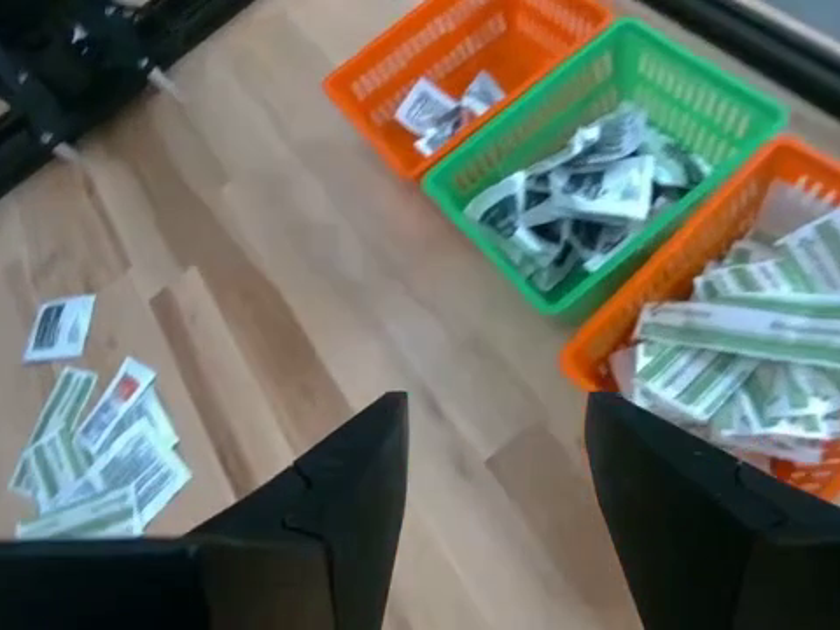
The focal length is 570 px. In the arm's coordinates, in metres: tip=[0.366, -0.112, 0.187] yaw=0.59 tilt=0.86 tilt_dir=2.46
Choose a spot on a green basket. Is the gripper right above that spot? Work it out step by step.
Green basket: at (634, 67)
Going straight down, the gripper lands at: (604, 518)
Offset right in the image ≈ 0.050 m
Offset up in the image ≈ 0.243 m
Image right, in the arm's axes = (cos(yaw), sin(yaw)) = (cos(0.59), sin(0.59)) = (0.831, 0.556)
Image up, in the arm's axes = (-sin(yaw), cos(yaw)) = (-0.556, 0.831)
Move = offset right × image right + offset up × image up = 0.050 × (0.831, 0.556) + 0.243 × (-0.556, 0.831) = (-0.094, 0.230) m
New position = tip + move = (0.366, -0.112) + (-0.094, 0.230) = (0.272, 0.118) m
Distance to move = √((-0.094)² + 0.230²) = 0.248 m
Lined up (within 0.02 m)? 0.248 ≥ 0.02, so no
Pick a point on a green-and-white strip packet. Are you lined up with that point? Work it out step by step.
Green-and-white strip packet: at (797, 326)
Going straight down, the gripper lands at: (604, 518)
Offset right in the image ≈ 0.091 m
Offset up in the image ≈ 0.066 m
Image right, in the arm's axes = (cos(yaw), sin(yaw)) = (cos(0.59), sin(0.59)) = (0.831, 0.556)
Image up, in the arm's axes = (-sin(yaw), cos(yaw)) = (-0.556, 0.831)
Move = offset right × image right + offset up × image up = 0.091 × (0.831, 0.556) + 0.066 × (-0.556, 0.831) = (0.039, 0.105) m
New position = tip + move = (0.366, -0.112) + (0.039, 0.105) = (0.405, -0.007) m
Distance to move = √(0.039² + 0.105²) = 0.112 m
Lined up (within 0.02 m)? 0.112 ≥ 0.02, so no
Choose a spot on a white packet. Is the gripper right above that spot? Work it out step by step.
White packet: at (58, 338)
Going straight down, the gripper lands at: (604, 518)
Offset right in the image ≈ -0.383 m
Offset up in the image ≈ 0.138 m
Image right, in the arm's axes = (cos(yaw), sin(yaw)) = (cos(0.59), sin(0.59)) = (0.831, 0.556)
Image up, in the arm's axes = (-sin(yaw), cos(yaw)) = (-0.556, 0.831)
Move = offset right × image right + offset up × image up = -0.383 × (0.831, 0.556) + 0.138 × (-0.556, 0.831) = (-0.395, -0.098) m
New position = tip + move = (0.366, -0.112) + (-0.395, -0.098) = (-0.029, -0.210) m
Distance to move = √((-0.395)² + (-0.098)²) = 0.407 m
Lined up (within 0.02 m)? 0.407 ≥ 0.02, so no
